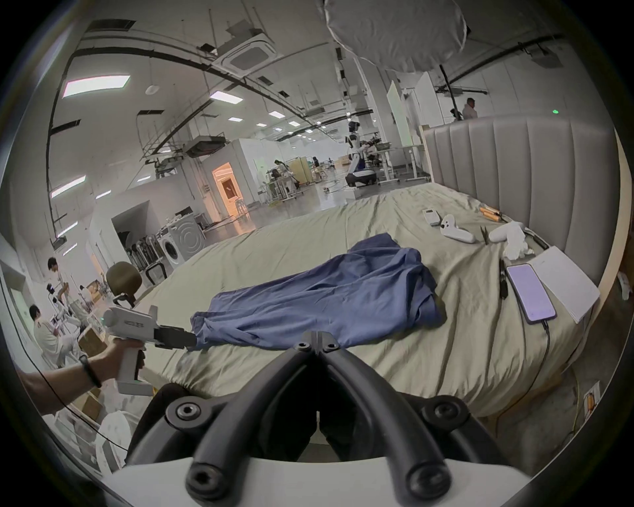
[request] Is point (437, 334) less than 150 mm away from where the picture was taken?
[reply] no
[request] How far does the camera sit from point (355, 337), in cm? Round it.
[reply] approximately 30 cm
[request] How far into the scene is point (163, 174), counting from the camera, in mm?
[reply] approximately 5475 mm
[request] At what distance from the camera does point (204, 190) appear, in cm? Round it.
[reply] approximately 681 cm
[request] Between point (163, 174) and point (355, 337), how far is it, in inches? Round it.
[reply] approximately 347 in
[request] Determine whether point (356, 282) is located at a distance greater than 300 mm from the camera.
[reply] yes
